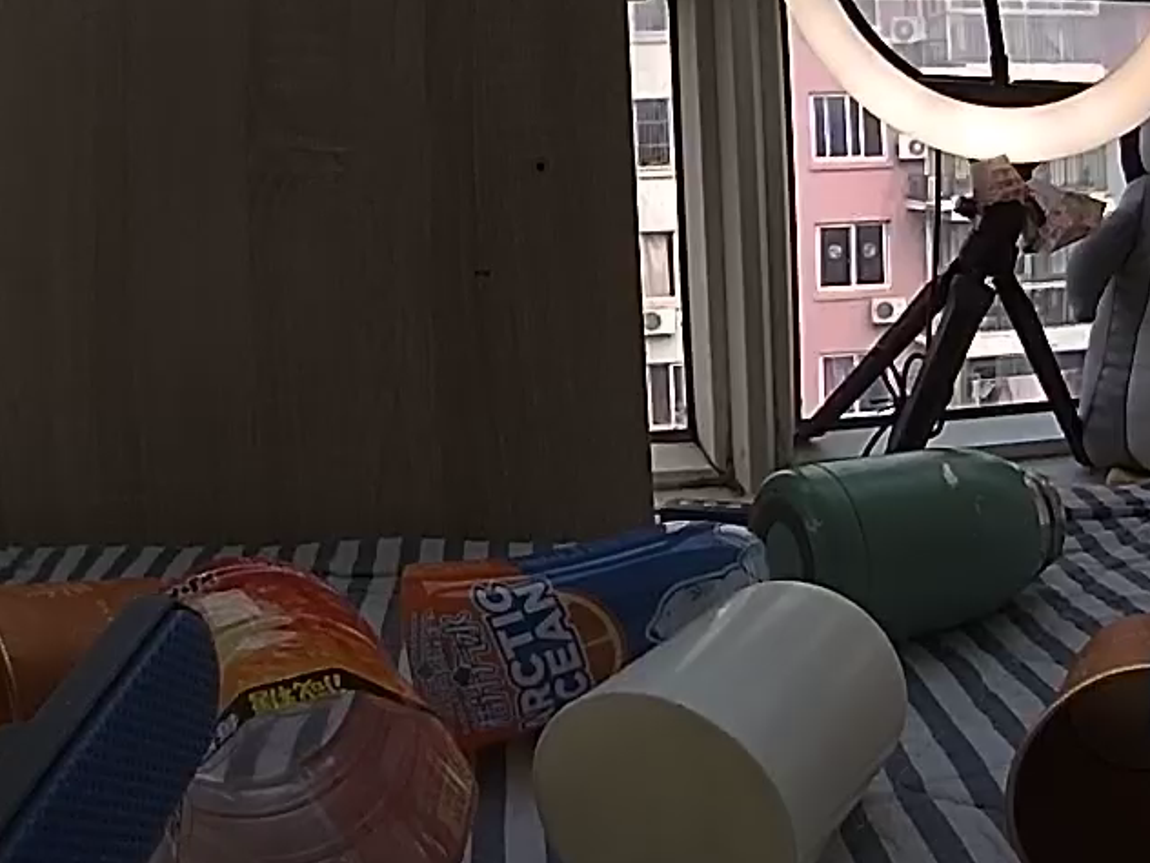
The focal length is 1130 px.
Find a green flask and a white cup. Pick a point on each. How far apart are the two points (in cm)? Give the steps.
Green flask: at (932, 543), depth ~ 41.1 cm
White cup: at (699, 781), depth ~ 24.0 cm
Difference in the image plane ~ 9.3 cm
Depth difference = 41.1 - 24.0 = 17.1 cm
Distance = sqrt(difference in the image plane**2 + depth difference**2) = sqrt(9.3**2 + 17.1**2) = 19.5 cm
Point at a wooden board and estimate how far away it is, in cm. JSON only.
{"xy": [215, 190], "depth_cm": 57.0}
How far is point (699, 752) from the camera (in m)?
0.240
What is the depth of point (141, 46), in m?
0.569
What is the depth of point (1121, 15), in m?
0.658
